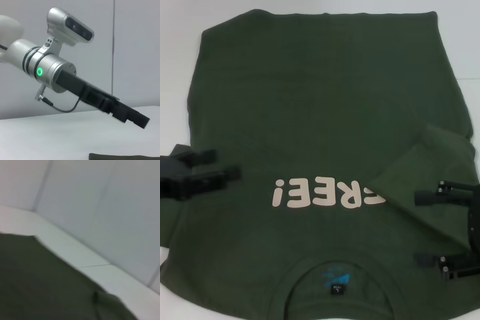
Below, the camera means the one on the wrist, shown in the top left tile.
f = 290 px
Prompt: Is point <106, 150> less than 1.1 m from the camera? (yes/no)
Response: Yes

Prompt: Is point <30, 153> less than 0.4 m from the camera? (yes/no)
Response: No

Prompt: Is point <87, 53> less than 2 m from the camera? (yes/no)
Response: Yes

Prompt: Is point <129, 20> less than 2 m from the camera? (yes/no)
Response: Yes

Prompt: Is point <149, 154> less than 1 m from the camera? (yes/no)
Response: Yes

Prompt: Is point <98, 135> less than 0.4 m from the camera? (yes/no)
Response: No

